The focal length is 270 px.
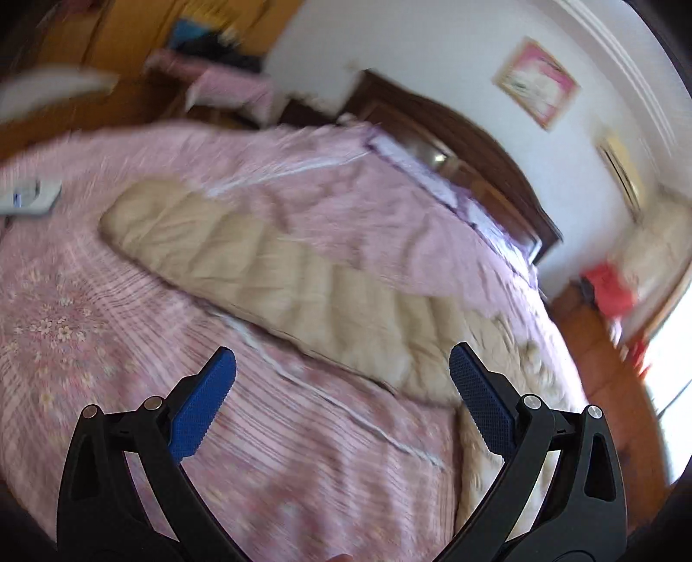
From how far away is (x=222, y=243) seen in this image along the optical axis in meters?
0.227

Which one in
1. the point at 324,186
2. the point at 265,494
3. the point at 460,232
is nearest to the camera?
the point at 265,494

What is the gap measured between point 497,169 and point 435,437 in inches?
78.68

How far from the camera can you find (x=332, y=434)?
165 millimetres

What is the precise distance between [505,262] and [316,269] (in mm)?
1478

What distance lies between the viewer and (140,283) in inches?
6.20

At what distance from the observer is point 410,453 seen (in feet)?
0.609

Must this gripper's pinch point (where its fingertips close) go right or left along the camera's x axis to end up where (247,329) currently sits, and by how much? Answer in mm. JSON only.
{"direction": "left", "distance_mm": 72}

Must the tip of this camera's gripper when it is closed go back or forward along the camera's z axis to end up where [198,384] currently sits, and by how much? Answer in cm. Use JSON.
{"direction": "back", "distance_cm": 5.7}

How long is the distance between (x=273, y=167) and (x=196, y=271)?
344mm

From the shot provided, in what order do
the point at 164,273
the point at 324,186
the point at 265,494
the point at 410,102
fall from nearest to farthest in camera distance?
the point at 265,494 < the point at 164,273 < the point at 324,186 < the point at 410,102

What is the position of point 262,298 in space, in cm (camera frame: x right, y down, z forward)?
(-6.5, 1.9, 21.0)

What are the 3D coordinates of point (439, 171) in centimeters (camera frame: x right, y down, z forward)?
(69.9, -74.9, 168.7)

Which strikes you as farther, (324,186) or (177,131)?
(324,186)

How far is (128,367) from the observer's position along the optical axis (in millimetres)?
114

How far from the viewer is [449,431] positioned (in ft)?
0.734

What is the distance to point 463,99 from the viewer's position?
4.801ft

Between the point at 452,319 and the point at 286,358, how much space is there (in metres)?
0.221

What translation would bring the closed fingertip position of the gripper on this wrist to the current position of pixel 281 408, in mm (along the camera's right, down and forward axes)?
(-40, 54, 28)

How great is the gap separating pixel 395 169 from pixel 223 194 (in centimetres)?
117.1

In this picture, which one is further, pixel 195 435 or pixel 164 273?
pixel 164 273

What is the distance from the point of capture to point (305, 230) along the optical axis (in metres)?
0.363

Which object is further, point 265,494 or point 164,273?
point 164,273

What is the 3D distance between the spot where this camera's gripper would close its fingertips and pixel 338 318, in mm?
120

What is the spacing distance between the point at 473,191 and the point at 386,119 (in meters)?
0.814

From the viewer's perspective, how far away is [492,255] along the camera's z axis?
1221 millimetres

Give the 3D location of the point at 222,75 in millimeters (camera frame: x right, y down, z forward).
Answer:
(-572, -966, 895)
